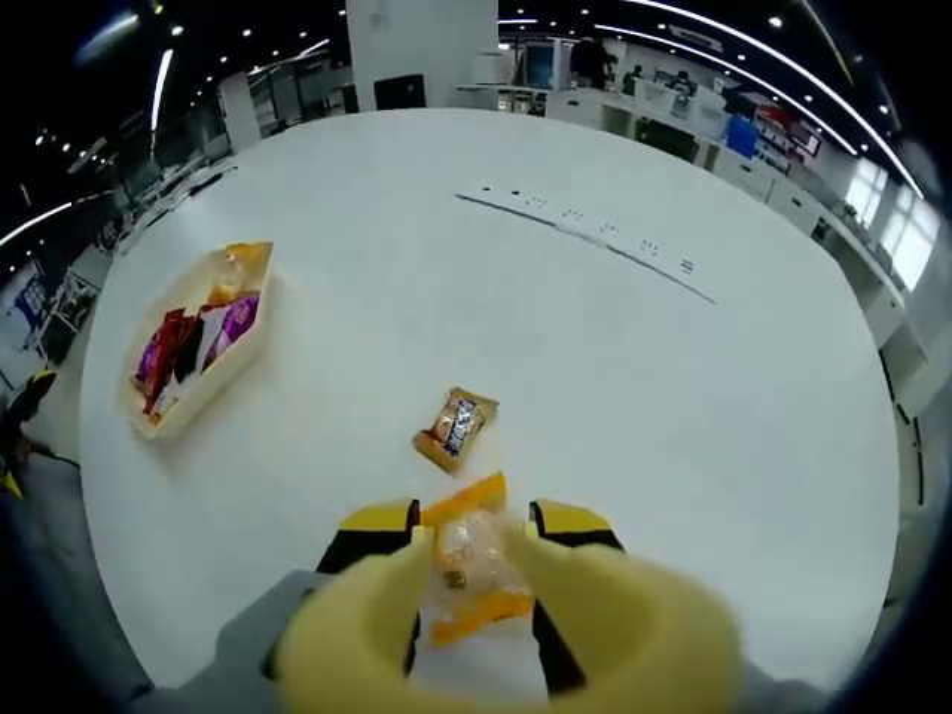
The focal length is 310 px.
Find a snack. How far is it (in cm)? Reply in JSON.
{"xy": [444, 442], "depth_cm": 14.7}
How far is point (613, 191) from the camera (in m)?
0.34
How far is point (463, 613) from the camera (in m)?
0.10
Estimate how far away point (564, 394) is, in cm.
16.8
